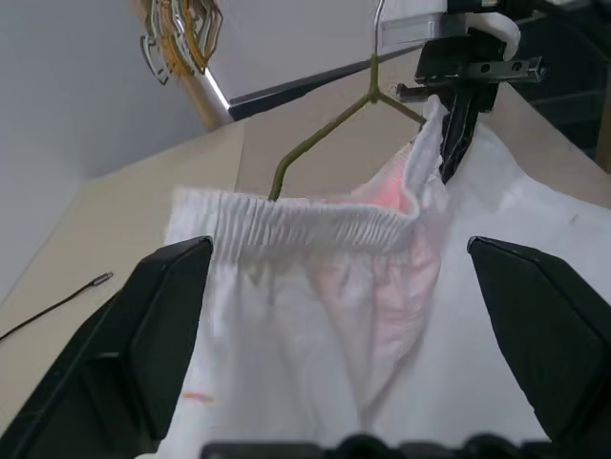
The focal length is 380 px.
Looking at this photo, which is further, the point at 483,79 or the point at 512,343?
the point at 483,79

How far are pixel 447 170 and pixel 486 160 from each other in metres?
0.076

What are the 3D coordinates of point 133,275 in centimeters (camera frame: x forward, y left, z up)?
(7.4, 3.5, -0.9)

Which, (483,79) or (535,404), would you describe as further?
(483,79)

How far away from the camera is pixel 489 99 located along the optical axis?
0.284 metres

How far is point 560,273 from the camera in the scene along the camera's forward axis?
76 millimetres

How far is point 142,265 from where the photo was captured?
77 mm

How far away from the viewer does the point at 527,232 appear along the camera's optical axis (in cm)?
29.8

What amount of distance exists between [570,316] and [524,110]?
16.60 inches

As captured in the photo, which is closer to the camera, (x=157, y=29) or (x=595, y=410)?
(x=595, y=410)

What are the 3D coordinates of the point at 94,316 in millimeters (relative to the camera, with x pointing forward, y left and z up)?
(64, 37, -15)

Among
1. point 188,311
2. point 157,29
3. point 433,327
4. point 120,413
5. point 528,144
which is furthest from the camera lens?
point 157,29

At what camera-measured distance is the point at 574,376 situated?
66 millimetres

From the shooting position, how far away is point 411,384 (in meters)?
0.242

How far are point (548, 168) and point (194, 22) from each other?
1.970 feet

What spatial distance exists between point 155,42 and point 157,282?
0.678 meters

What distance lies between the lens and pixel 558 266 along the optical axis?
0.078 m

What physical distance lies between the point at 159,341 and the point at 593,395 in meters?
0.076

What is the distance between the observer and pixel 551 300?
0.072 meters

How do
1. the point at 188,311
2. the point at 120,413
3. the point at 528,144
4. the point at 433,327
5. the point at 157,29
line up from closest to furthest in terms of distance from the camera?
the point at 120,413, the point at 188,311, the point at 433,327, the point at 528,144, the point at 157,29

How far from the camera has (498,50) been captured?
0.824 feet

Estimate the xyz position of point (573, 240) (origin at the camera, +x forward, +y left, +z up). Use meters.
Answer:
(0.278, -0.198, -0.007)

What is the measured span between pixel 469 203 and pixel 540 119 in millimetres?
150
